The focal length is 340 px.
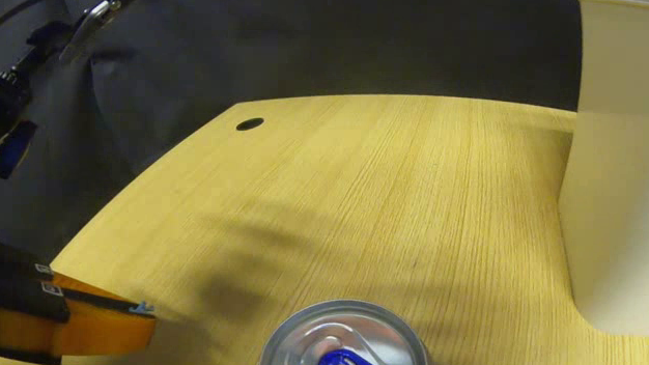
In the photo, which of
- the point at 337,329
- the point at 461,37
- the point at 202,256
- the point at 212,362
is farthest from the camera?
the point at 461,37

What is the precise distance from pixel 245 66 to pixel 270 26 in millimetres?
124

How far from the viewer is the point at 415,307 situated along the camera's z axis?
0.737 ft

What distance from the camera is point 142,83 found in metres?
0.589

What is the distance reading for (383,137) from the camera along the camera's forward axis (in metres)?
0.460

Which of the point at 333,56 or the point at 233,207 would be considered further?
the point at 333,56

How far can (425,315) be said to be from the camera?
21.5 cm

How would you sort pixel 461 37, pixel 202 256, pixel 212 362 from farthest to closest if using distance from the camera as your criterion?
pixel 461 37 → pixel 202 256 → pixel 212 362

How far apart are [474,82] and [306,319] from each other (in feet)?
1.789

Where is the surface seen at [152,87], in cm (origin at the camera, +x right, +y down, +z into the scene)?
(-35.6, -24.3, 60.6)

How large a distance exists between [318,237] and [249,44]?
1.663ft

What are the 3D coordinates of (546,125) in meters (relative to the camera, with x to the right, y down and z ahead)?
(0.331, -0.117, 0.419)

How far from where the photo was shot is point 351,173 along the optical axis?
0.401 m

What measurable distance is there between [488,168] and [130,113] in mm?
690

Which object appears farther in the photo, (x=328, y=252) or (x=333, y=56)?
(x=333, y=56)

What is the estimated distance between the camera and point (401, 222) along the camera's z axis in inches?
12.17

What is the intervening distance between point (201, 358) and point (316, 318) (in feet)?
0.589

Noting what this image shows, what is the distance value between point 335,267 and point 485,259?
0.429 feet

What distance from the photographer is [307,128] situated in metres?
0.548

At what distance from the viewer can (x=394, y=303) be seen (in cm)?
23.2

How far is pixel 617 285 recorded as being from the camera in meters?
0.145

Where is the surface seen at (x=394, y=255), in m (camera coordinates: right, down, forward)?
(0.061, 0.071, 0.276)
